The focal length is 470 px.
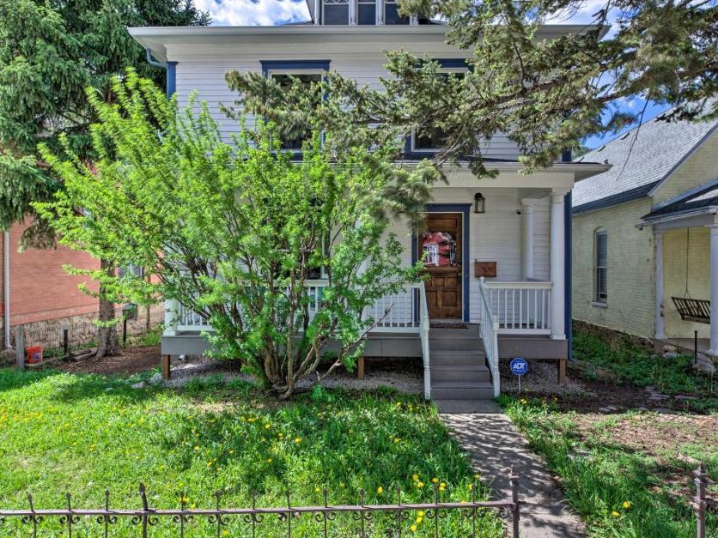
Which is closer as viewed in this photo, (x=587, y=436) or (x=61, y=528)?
(x=61, y=528)

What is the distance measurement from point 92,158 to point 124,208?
568cm

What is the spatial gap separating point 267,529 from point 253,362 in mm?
3584

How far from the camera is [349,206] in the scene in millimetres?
6611

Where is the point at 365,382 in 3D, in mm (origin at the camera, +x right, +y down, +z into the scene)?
(130, 2041, 8521)

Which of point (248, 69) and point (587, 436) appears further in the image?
point (248, 69)

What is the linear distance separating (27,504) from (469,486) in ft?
12.7

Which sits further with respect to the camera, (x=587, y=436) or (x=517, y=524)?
(x=587, y=436)

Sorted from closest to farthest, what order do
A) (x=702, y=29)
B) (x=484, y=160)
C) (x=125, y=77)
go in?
(x=702, y=29) < (x=484, y=160) < (x=125, y=77)

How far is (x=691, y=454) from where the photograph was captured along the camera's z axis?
5.26 meters

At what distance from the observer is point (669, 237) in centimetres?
1177

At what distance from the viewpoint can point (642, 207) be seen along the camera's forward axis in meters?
12.2

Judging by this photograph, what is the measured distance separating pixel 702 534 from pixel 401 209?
3.95 m

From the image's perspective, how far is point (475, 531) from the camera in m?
3.38

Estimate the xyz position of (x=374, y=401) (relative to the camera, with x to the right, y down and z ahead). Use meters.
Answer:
(0.24, 2.04, 7.30)

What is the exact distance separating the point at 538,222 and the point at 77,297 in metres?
14.4

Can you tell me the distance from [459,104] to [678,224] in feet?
24.6

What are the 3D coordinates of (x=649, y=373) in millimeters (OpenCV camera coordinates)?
(5811, 2089, 9275)

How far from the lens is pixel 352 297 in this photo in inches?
255

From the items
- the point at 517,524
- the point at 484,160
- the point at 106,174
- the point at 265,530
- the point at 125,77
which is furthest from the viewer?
the point at 125,77

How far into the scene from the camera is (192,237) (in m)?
5.94

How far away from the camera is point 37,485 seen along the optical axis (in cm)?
457

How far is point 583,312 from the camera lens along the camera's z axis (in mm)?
15319
